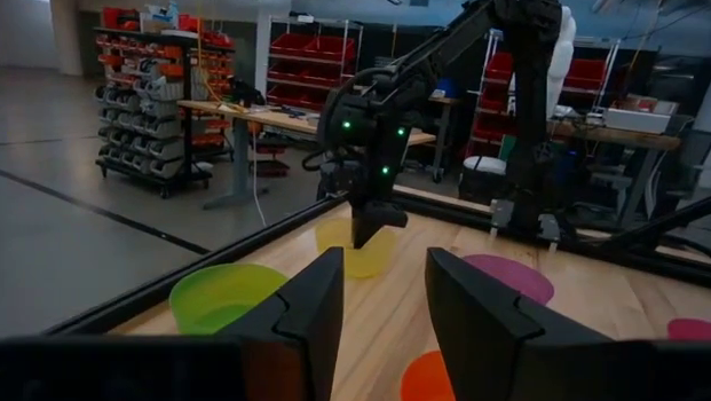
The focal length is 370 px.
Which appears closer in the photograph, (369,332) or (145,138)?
(369,332)

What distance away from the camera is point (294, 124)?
241.3 cm

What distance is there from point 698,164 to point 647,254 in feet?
10.658

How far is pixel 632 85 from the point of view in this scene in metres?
3.471

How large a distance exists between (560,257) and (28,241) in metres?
2.786

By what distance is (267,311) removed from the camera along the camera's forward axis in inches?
2.67

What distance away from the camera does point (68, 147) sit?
4.043 metres

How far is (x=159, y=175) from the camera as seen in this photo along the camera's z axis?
3.141 meters

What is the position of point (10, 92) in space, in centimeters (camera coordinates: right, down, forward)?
(-473.1, -148.6, 508.1)

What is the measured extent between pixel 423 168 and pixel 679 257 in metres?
3.420

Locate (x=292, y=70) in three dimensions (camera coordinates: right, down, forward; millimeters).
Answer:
(-827, -1709, 4886)

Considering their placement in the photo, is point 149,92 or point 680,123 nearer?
point 680,123

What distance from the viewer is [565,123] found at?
7.075 ft

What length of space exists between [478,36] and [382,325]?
42.0 cm

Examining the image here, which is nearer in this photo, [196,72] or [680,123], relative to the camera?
[680,123]

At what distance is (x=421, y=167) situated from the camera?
4.074 meters

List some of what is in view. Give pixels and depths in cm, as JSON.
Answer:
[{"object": "bowl", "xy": [361, 252], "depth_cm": 51.9}]

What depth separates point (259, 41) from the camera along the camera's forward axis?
5090 millimetres
